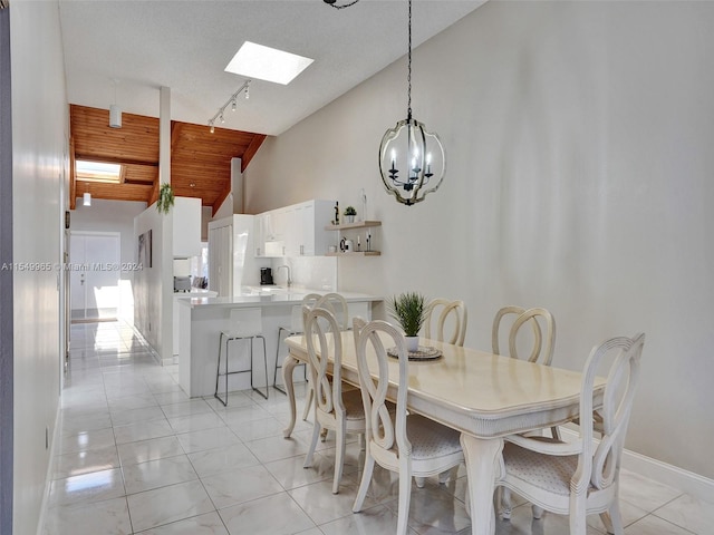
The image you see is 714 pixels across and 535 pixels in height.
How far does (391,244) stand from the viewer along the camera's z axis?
16.8 ft

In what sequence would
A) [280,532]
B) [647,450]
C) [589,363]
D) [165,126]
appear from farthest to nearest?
[165,126], [647,450], [280,532], [589,363]

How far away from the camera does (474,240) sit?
4.03m

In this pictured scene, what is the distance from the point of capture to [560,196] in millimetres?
3320

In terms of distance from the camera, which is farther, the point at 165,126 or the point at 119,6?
the point at 165,126

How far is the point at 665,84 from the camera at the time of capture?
274 centimetres

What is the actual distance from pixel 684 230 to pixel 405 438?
1994 mm

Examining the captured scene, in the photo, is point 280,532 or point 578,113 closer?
point 280,532

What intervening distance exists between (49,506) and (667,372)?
353 cm

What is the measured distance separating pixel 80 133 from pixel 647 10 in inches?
334

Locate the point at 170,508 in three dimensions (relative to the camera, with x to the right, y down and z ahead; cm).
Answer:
(-99, 128, 245)

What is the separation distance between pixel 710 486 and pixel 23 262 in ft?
11.3

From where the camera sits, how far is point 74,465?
2.94 metres

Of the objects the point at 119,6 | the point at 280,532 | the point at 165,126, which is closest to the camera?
the point at 280,532

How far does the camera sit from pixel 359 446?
3.27 m

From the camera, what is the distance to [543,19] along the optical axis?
344 cm

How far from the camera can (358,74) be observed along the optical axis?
534 centimetres

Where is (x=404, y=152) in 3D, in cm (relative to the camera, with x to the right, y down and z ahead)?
(47, -113, 454)

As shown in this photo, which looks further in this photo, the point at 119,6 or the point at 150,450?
the point at 119,6

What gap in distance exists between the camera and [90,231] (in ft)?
36.4

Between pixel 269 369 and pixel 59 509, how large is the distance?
256cm

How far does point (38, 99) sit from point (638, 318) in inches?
137

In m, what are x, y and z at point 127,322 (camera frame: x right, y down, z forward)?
(-4.93, 1.19, 9.93)
